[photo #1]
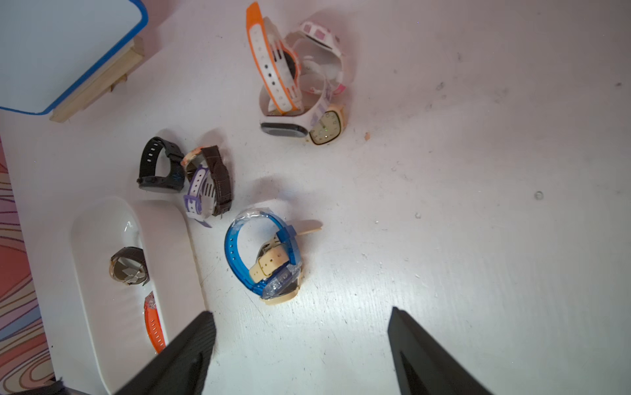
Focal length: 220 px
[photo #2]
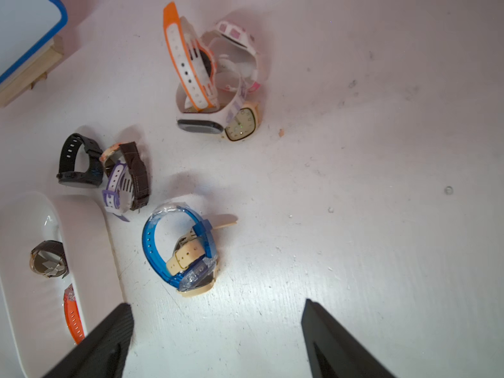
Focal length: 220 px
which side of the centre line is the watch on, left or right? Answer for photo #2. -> Left
